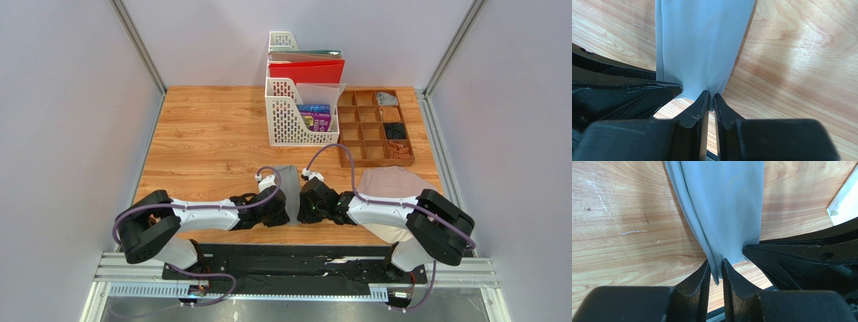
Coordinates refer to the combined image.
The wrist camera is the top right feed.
fingertips—the grey fabric at column 702, row 47 distance?
A. 2.0 inches B. 1.2 inches C. 3.2 inches D. 5.3 inches
Answer: A. 2.0 inches
